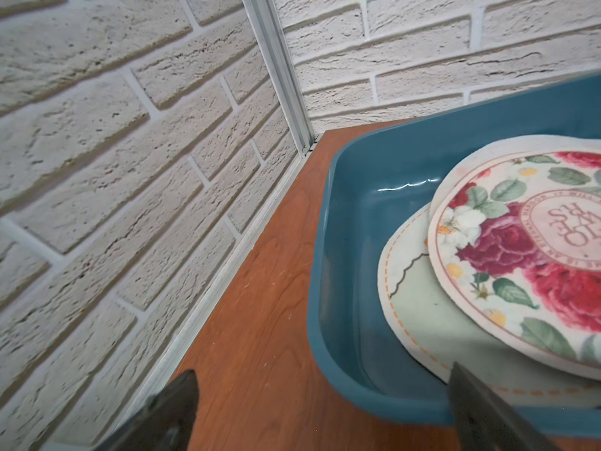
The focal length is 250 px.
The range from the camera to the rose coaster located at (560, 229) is 17.9 cm.
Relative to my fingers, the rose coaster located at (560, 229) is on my right.
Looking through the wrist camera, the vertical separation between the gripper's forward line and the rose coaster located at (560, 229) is 0.8 cm up.
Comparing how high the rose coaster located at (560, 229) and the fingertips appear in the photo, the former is higher.
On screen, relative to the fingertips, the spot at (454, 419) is lower.
